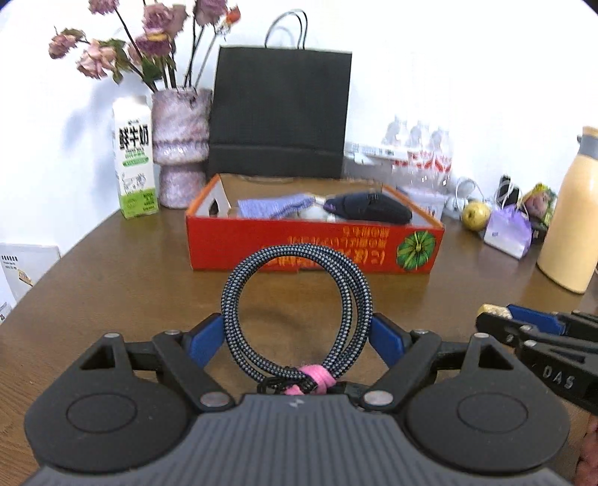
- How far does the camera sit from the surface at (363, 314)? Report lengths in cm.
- Seen from the camera, the surface at (363, 314) lies at a depth of 14.2 cm.
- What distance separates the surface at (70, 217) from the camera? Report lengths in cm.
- The surface at (70, 217) sits 60.1 cm from the camera.
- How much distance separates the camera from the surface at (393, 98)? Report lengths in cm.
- Judging by eye, the surface at (393, 98) is 56.2 cm from the camera.
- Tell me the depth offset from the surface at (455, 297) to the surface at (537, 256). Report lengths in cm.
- Behind the surface at (455, 297), at a greater camera distance, sits the surface at (537, 256), by 14.6 cm.
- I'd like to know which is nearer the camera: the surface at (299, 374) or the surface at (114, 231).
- The nearer to the camera, of the surface at (299, 374) and the surface at (114, 231), is the surface at (299, 374).
